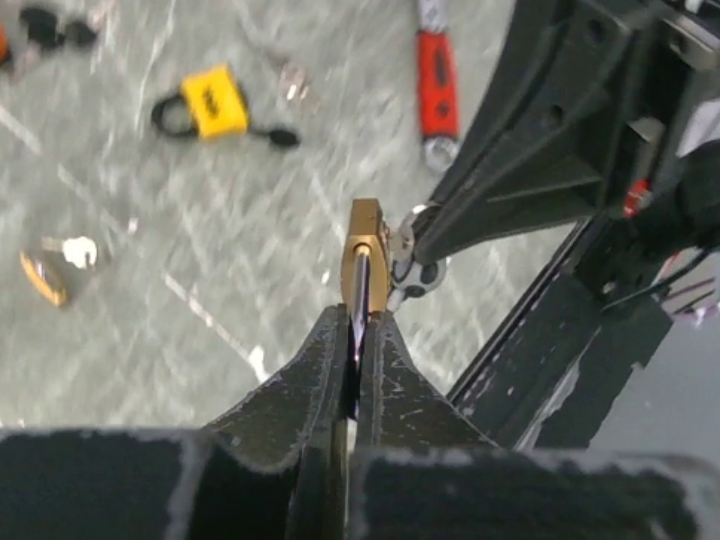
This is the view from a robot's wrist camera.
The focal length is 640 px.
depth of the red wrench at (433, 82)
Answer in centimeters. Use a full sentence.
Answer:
Looking through the camera, the red wrench at (433, 82) is about 55.1 centimeters away.
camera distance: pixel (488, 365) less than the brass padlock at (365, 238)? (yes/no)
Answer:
No
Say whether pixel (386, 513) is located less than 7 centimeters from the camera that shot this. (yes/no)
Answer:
Yes
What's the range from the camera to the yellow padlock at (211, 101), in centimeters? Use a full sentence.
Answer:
The depth of the yellow padlock at (211, 101) is 46.4 centimeters.
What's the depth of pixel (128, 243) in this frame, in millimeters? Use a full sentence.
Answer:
Pixel (128, 243) is at a depth of 449 millimeters.
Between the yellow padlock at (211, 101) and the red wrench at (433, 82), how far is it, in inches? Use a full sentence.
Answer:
The red wrench at (433, 82) and the yellow padlock at (211, 101) sit about 7.7 inches from each other.
